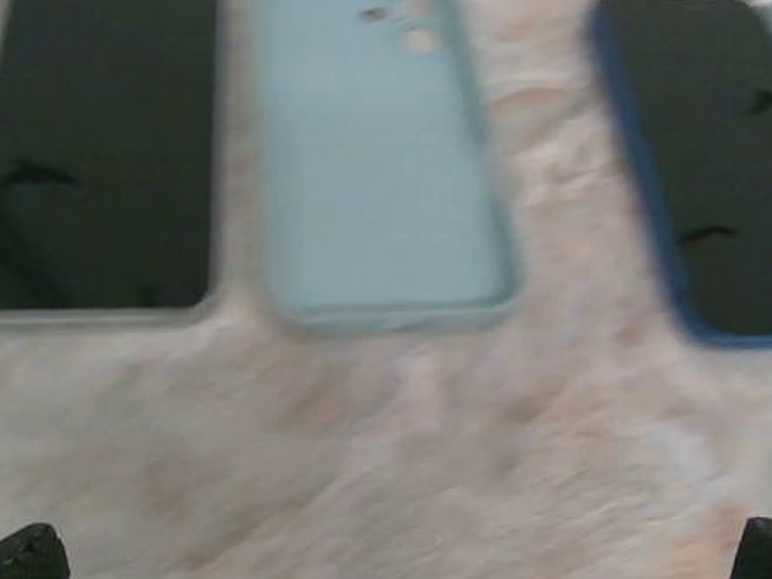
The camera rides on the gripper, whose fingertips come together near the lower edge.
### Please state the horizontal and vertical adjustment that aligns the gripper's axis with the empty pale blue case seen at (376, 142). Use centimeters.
left 0.6; up 2.3

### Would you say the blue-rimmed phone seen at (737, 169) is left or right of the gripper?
right

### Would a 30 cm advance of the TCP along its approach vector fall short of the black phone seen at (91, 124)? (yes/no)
no

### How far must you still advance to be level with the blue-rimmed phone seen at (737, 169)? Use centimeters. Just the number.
15.7

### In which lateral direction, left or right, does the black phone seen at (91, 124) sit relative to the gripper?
left

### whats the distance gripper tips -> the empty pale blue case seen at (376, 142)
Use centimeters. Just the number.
15.2

